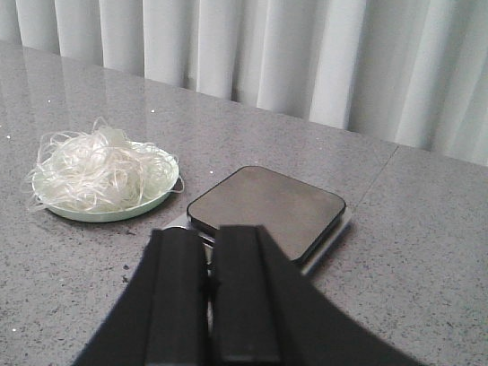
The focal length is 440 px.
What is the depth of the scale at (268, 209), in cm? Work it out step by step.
Actual span ≈ 17.2 cm
Edges: (188, 206), (344, 229)
Span in the image = √((344 − 188)² + (229 − 206)²) = 158 px
Distance from the camera = focal length × actual span ÷ span in the image = 440 × 17.2 ÷ 158 = 47.9 cm
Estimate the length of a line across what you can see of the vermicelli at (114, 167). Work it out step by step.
Actual span ≈ 19.0 cm
Edges: (29, 183), (174, 156)
Span in the image = √((174 − 29)² + (183 − 156)²) = 147 px
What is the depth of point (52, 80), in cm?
97.0
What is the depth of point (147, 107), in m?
0.844
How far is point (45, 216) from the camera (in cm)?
52.0
